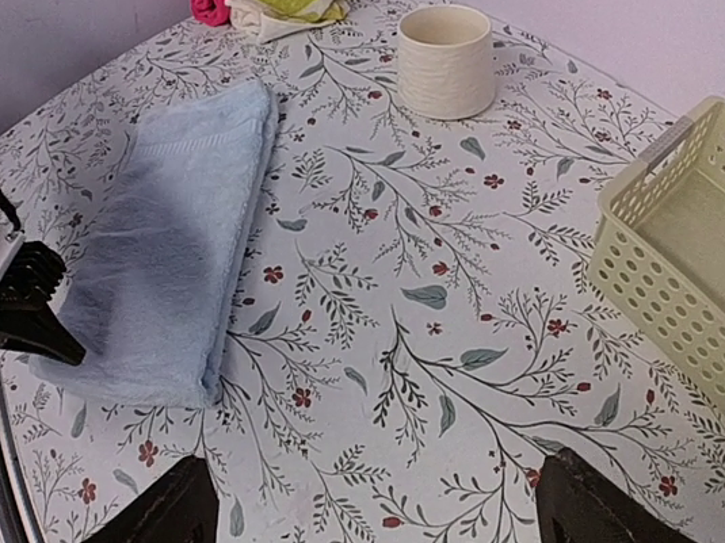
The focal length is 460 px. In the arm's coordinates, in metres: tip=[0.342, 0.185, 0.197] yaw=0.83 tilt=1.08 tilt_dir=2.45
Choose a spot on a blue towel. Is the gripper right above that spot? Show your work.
Blue towel: pixel (147, 305)
Where the gripper would land: (407, 518)
Gap right in the image ≈ -0.201 m
Gap up in the image ≈ 0.155 m
Image right, in the arm's axes = (cos(yaw), sin(yaw)) = (cos(0.83), sin(0.83)) = (0.675, 0.738)
Image up, in the arm's axes = (-sin(yaw), cos(yaw)) = (-0.738, 0.675)
Move = gap right * image right + gap up * image up = -0.201 * (0.675, 0.738) + 0.155 * (-0.738, 0.675) = (-0.250, -0.044) m
Goal = tip + move = (0.342, 0.185) + (-0.250, -0.044) = (0.092, 0.141) m
Length of the move = sqrt((-0.250)^2 + (-0.044)^2) = 0.254 m
Lined up (within 0.02 m)? 0.254 >= 0.02, so no
